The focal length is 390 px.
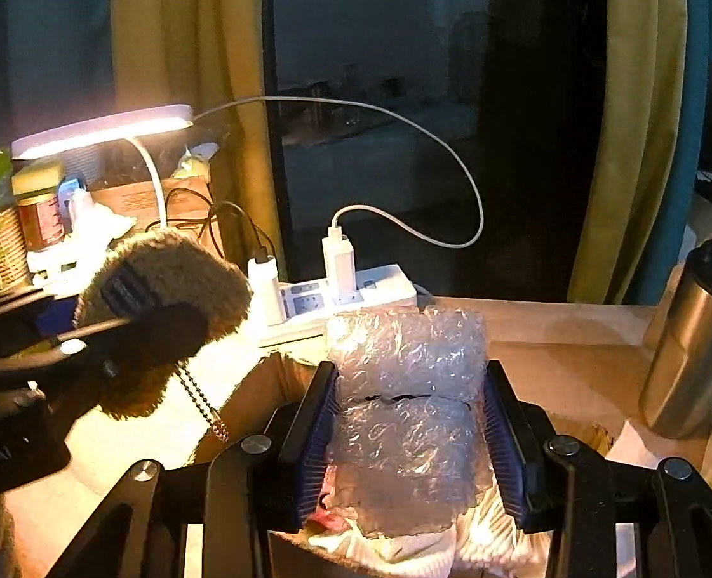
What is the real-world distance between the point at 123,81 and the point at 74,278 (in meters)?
0.286

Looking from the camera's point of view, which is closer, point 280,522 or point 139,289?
point 280,522

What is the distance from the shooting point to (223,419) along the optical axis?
0.261m

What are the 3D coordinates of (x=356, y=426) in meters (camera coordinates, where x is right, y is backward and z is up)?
(-0.001, -0.099, -0.036)

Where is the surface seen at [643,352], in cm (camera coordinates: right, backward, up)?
(30.6, -33.6, -7.4)

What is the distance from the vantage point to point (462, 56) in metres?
0.706

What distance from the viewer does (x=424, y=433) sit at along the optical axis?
3.52 inches

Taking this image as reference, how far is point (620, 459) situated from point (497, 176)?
80.6 centimetres

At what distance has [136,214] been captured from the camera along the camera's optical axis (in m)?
0.416

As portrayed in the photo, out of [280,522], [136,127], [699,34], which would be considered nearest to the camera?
[280,522]

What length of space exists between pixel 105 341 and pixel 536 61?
36.73 inches

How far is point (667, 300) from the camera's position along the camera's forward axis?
0.845 feet

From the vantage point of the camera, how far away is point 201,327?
0.420 feet

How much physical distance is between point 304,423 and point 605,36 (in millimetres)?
926

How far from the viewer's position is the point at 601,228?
28.41 inches

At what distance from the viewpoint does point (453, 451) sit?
0.082m

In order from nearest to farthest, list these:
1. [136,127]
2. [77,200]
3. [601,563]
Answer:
[601,563] < [136,127] < [77,200]

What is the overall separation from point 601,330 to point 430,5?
69.6cm

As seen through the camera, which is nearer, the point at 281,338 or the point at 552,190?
the point at 281,338

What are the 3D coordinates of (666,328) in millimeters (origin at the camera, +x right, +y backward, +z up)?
(240, -235, -36)

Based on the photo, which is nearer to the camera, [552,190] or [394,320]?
[394,320]

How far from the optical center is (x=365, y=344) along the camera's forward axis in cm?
11.1

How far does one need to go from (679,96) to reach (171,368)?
3.104 ft
